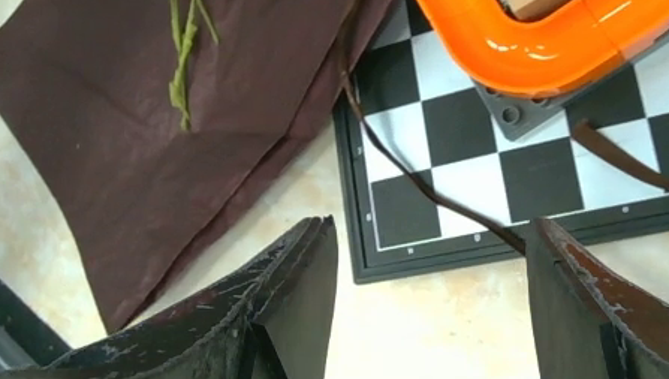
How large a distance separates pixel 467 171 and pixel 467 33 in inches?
2.65

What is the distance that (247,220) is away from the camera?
0.405 metres

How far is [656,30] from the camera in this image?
250mm

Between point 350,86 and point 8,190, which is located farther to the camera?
point 8,190

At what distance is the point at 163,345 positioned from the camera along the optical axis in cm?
8.2

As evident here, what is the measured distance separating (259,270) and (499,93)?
20.9 cm

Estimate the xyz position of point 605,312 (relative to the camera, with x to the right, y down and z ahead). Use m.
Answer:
(0.037, 0.017, 0.086)

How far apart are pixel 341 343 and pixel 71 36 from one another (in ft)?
0.985

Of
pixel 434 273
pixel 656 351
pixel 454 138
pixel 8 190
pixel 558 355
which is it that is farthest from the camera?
pixel 8 190

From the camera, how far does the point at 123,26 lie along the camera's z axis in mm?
467

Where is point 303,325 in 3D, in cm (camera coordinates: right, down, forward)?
(-0.5, 2.3, 11.3)

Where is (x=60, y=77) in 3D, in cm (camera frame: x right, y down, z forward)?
(-19.2, -8.1, 49.3)

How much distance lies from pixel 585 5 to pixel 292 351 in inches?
8.59

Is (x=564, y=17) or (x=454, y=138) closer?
(x=564, y=17)

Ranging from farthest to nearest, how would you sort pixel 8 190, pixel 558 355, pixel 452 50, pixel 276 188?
pixel 8 190, pixel 276 188, pixel 452 50, pixel 558 355

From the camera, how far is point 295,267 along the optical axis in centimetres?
11.0

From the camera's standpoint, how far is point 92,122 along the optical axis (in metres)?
0.475

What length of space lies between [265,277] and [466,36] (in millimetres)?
215

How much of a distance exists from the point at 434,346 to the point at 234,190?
14.4 centimetres

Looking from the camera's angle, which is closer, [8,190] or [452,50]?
[452,50]

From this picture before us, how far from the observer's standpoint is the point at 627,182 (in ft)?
0.898

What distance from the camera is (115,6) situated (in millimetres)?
472

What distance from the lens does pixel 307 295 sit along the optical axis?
0.380ft
